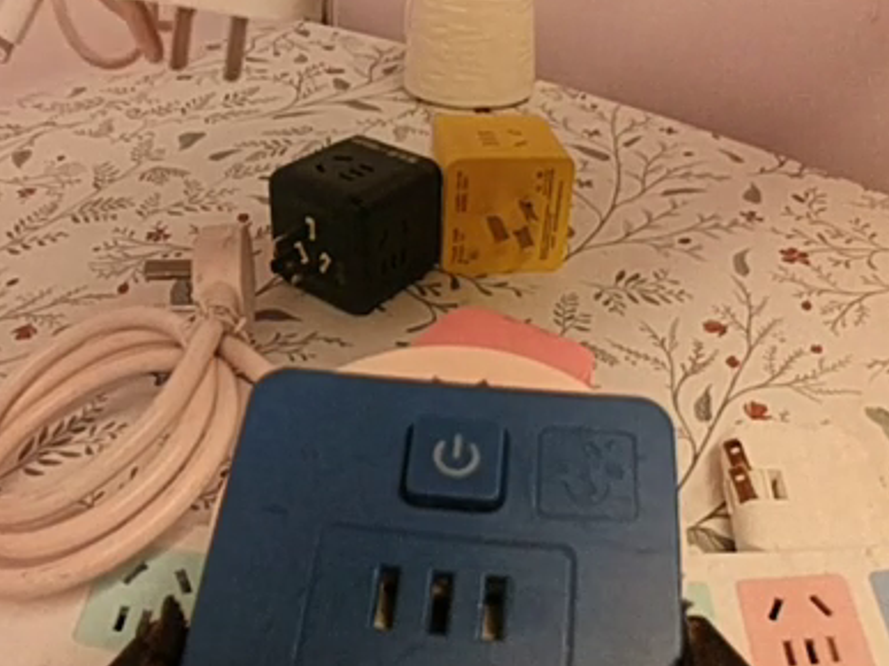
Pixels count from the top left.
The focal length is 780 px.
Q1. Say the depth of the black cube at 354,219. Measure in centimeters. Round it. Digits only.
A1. 31

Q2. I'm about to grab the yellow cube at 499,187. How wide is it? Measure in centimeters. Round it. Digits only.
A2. 6

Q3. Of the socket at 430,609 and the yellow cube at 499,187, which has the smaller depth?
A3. socket

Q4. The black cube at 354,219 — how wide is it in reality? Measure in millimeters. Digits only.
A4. 74

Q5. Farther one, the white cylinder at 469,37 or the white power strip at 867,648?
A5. white cylinder

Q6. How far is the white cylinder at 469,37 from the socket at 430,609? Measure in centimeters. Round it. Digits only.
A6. 49

